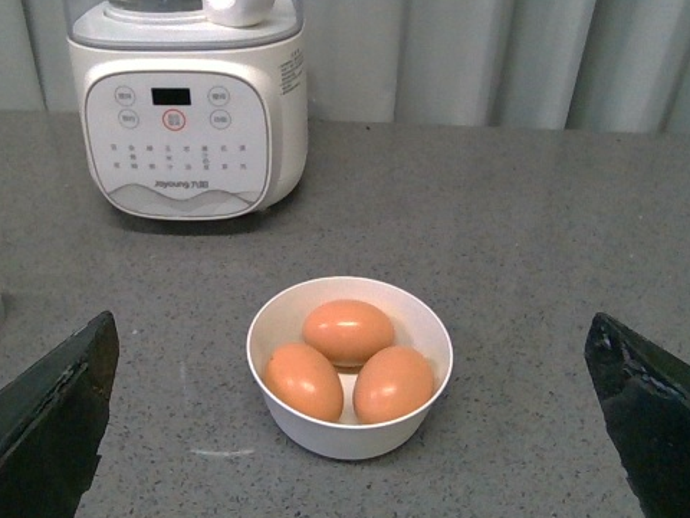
Lining up with the white bowl at 351,433 — what's the left/right and up/down move for the gripper?

right by 21 mm, down by 182 mm

would 54 mm of forward travel leave the gripper short of the white bowl at 351,433

yes

